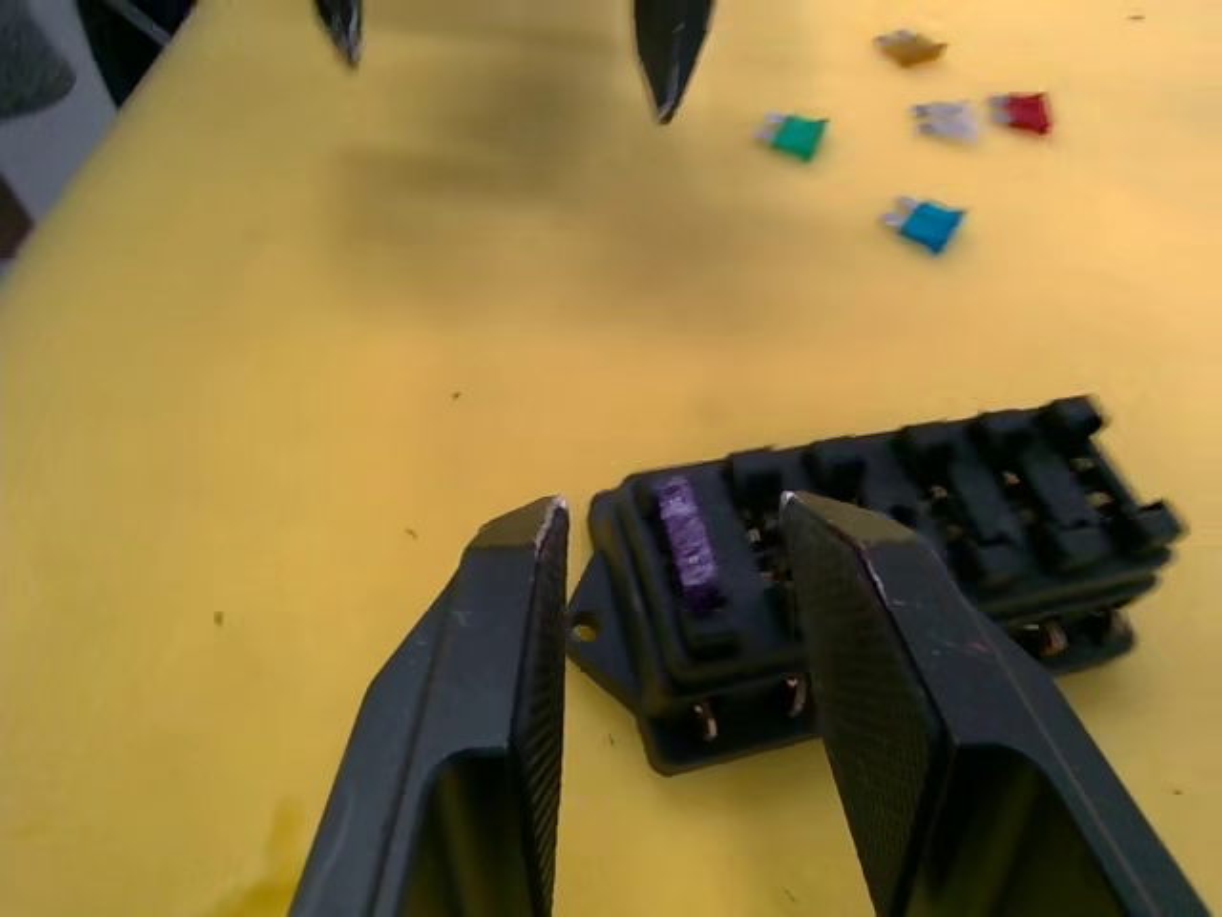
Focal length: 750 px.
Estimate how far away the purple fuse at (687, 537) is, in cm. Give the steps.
True size ~ 2.3 cm
Endpoints: (670, 480), (708, 608)
Size in pixels = sqrt((708 - 670)**2 + (608 - 480)**2) = 134 px
Distance = focal length * true size / size in pixels = 750 * 2.3 / 134 = 12.9 cm
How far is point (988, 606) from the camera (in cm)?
12.7
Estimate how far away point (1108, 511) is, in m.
0.137
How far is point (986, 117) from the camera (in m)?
0.245
